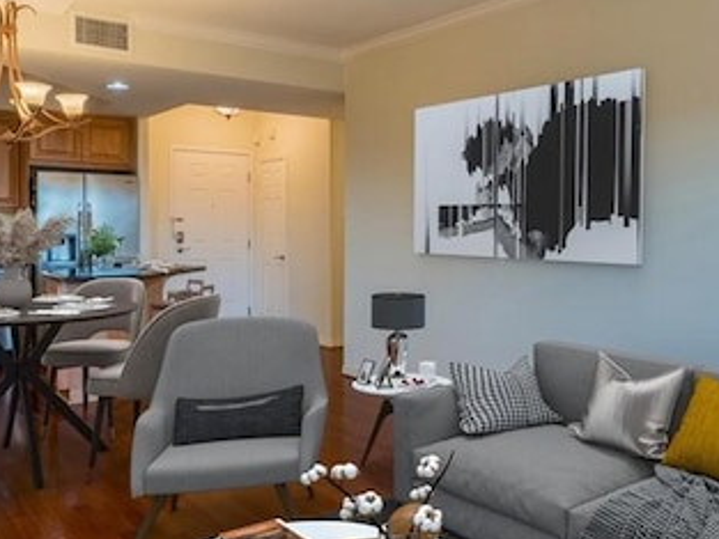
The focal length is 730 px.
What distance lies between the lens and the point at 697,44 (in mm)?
3467

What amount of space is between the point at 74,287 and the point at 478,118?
11.0ft

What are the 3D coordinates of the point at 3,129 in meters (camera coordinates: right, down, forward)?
(-3.50, -1.40, 7.62)

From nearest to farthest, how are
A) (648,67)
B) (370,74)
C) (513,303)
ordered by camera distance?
(648,67) < (513,303) < (370,74)

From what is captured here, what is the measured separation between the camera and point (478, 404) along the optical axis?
3067 mm

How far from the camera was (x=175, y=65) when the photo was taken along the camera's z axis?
17.2ft

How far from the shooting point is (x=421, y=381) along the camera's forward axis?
139 inches

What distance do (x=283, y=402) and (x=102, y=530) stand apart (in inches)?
36.2

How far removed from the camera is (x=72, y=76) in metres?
5.51

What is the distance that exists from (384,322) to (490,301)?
141cm

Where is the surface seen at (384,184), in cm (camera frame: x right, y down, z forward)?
(21, -66, 567)

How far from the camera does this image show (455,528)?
2.82m

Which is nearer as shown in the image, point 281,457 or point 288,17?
point 281,457

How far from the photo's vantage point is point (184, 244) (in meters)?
8.60

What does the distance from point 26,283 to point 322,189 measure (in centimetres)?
411

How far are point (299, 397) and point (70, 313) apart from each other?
1474 millimetres

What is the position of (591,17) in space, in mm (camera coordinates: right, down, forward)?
(1316, -1429, 3987)

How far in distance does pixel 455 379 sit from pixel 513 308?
1492 mm

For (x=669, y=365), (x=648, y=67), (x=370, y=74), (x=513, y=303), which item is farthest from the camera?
(x=370, y=74)

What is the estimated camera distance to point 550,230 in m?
4.19

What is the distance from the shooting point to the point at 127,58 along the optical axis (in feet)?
16.6

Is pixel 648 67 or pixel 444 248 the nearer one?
pixel 648 67

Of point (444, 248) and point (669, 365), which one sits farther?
point (444, 248)
